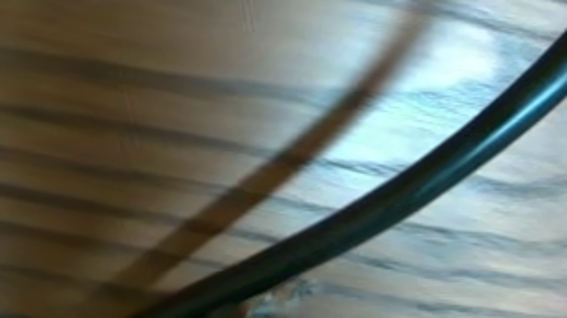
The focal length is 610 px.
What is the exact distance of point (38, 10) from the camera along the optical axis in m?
0.098

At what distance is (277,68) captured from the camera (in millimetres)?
103

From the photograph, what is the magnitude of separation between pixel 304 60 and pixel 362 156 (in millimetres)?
19

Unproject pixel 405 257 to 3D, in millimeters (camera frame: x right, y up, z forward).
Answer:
(21, -17, 108)

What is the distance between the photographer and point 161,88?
0.331ft

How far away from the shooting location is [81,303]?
103 millimetres

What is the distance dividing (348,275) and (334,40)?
0.041m

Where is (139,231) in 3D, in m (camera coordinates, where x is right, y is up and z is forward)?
(-0.025, -0.012, 0.103)

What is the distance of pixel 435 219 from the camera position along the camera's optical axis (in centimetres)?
10.8

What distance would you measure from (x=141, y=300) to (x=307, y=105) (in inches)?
1.73

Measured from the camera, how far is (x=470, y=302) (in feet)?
0.361

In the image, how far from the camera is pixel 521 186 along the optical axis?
109 millimetres

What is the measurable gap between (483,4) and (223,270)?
0.206 ft

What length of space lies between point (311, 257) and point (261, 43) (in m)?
0.036

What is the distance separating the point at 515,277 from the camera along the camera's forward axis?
0.110m

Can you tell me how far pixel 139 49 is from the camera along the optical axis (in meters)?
0.100

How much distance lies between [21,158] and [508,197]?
0.084 metres

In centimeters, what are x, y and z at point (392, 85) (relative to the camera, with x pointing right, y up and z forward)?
(1.8, 1.3, 10.4)
